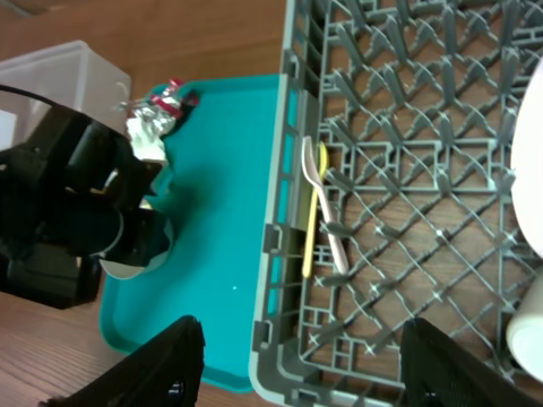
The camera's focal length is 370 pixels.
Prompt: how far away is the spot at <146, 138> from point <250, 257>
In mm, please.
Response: Best guess: 246 millimetres.

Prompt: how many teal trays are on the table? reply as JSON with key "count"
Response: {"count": 1}

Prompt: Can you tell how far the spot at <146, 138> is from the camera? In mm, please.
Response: That's 568 millimetres.

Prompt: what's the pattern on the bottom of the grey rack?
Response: It's an open criss-cross lattice with rows of upright prongs.

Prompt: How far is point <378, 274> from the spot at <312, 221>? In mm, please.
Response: Straight line: 94 millimetres.

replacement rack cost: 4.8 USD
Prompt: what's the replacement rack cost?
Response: 4.8 USD

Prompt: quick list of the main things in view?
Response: grey dish rack, teal tray, pink and yellow utensils, crumpled foil wrapper, clear plastic container, black robot arm, white dishes, wooden table

